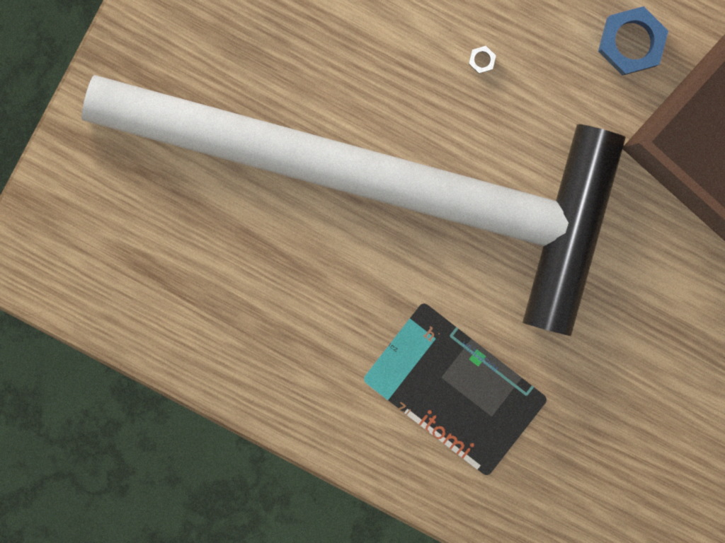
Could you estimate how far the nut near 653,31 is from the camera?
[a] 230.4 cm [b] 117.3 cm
[b]
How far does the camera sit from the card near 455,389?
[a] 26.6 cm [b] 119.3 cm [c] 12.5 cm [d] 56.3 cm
[b]
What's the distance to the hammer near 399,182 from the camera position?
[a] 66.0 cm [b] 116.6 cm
[b]
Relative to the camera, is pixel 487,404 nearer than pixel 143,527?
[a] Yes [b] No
[a]
